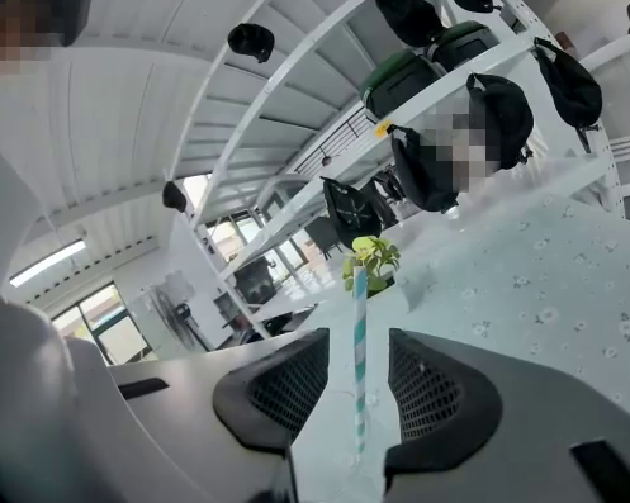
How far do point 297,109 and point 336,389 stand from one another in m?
1.08

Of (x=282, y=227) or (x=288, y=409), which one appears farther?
(x=282, y=227)

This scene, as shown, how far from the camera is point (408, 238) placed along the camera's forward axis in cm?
71.0

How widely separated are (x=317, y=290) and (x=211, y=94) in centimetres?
123.0

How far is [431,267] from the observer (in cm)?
38.5

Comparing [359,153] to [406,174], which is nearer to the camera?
[406,174]

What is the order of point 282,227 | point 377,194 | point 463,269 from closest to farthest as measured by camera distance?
1. point 463,269
2. point 282,227
3. point 377,194

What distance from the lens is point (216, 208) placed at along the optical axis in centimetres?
131.5

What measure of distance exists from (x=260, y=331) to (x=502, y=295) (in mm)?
1467

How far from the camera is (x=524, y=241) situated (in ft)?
0.69

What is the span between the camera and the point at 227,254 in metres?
4.93

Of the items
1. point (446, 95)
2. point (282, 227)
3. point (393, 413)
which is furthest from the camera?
point (282, 227)

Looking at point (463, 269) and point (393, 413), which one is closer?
point (393, 413)

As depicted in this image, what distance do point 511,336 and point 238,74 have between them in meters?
1.43

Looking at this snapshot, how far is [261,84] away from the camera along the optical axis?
976 mm

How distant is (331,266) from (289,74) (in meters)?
1.05

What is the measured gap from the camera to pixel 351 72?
2.334ft

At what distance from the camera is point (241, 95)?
98.4 cm

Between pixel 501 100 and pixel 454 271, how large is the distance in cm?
40.2

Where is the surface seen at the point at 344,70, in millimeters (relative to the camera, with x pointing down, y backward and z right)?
(-846, -675, 99)

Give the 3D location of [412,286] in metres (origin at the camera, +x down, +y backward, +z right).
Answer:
(0.080, -0.375, 0.207)

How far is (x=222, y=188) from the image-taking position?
3.682 feet

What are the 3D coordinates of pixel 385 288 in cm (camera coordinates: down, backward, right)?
(6.2, -29.7, 11.5)
